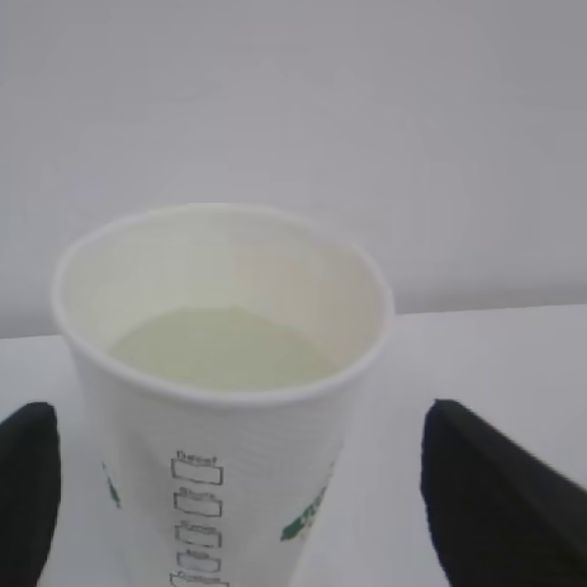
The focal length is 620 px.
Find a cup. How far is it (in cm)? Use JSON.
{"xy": [223, 431], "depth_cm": 12.8}
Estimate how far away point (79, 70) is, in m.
0.271
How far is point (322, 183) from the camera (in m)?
0.322
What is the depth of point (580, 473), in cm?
26.4
